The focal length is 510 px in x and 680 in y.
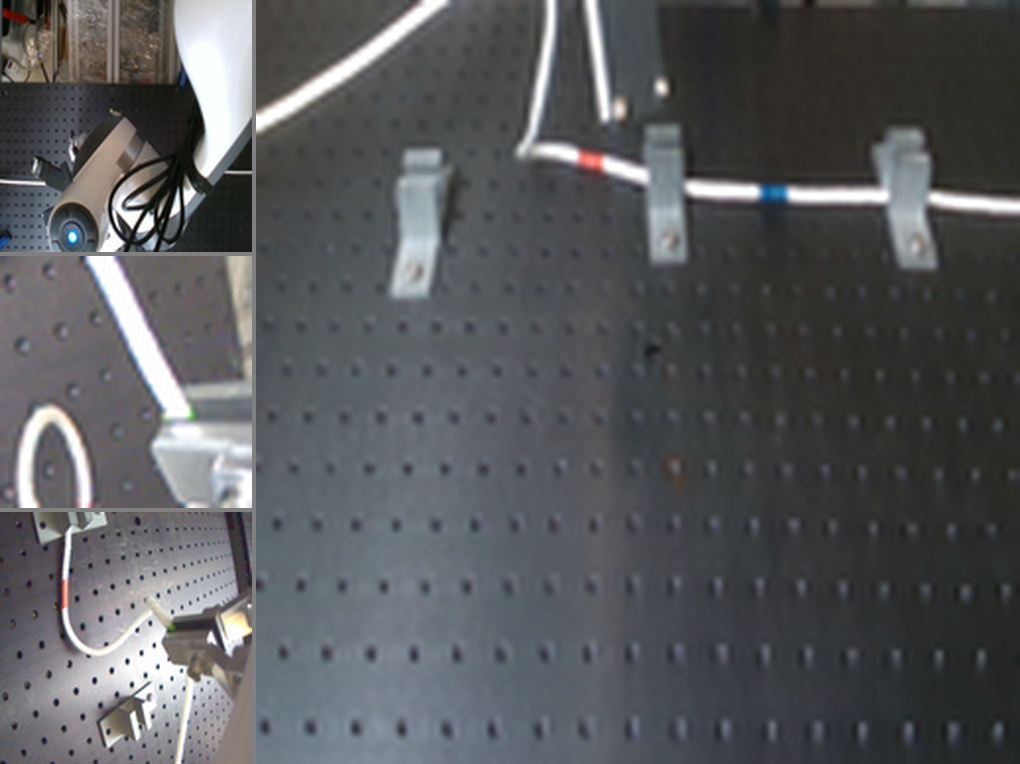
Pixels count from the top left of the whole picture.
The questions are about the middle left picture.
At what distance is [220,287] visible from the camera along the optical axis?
35.8 centimetres

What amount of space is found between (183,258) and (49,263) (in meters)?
0.106

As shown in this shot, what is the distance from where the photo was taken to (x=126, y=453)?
0.951 feet

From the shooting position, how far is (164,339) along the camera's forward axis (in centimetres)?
31.6

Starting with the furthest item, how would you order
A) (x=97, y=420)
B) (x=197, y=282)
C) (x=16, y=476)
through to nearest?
(x=197, y=282) → (x=97, y=420) → (x=16, y=476)

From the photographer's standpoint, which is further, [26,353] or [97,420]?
[97,420]

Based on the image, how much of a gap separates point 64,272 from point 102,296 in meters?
0.027

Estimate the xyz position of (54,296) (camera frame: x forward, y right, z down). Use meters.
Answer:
(0.261, -0.037, -0.034)

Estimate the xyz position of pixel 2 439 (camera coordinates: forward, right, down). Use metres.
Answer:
(0.237, -0.059, 0.020)

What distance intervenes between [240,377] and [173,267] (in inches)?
3.40

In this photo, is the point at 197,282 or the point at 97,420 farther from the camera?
the point at 197,282

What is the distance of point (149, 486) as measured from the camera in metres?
0.301

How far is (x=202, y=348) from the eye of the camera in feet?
1.116

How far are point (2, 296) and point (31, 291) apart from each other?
0.055ft

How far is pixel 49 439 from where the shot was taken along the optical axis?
0.255 m

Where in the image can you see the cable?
(126, 301)

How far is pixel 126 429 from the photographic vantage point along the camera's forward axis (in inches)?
11.45

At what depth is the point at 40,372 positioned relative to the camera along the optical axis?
0.831 ft
